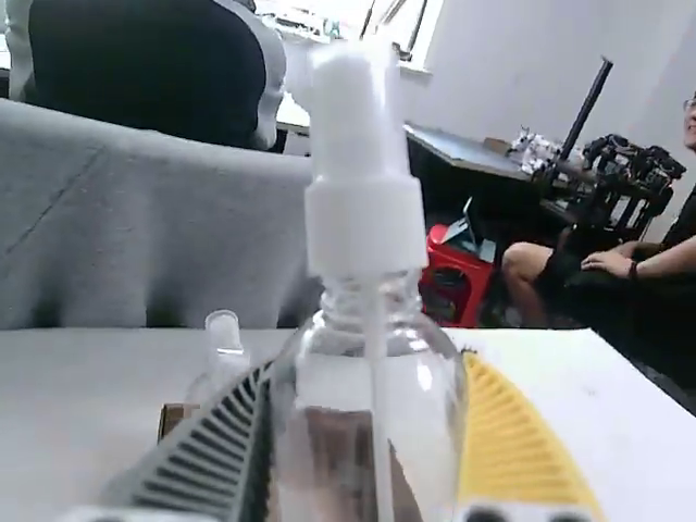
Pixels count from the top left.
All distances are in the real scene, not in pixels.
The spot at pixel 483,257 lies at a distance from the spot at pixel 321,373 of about 154.4 cm.
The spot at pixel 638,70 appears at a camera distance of 283.5 cm.
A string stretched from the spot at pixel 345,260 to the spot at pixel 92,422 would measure 37.0 cm.
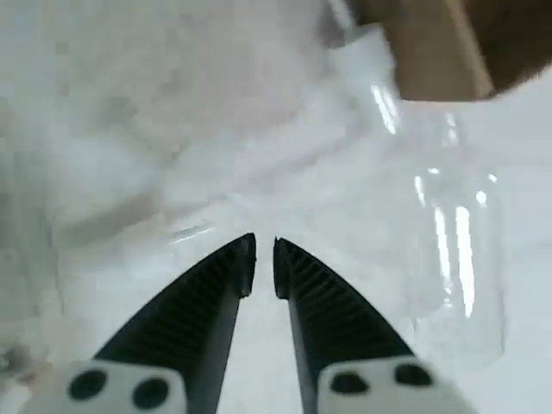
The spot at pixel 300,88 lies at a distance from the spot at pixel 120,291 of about 11.8 cm.
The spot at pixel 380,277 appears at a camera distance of 20.3 cm.
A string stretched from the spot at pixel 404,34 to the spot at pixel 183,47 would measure 8.8 cm.
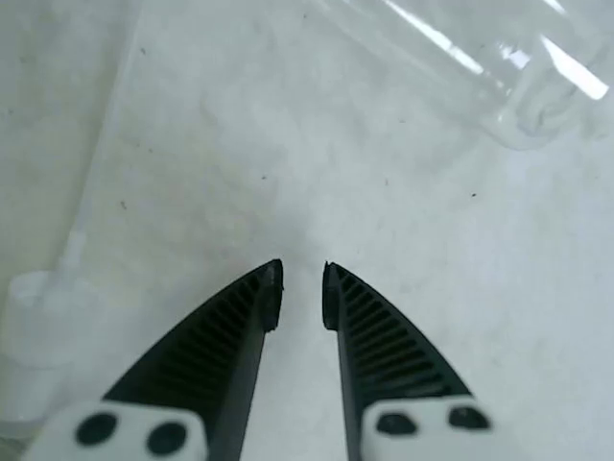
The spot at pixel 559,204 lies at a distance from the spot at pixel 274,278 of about 10.4 cm.
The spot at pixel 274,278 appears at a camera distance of 12.7 cm.
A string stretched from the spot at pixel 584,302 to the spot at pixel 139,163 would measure 16.2 cm.
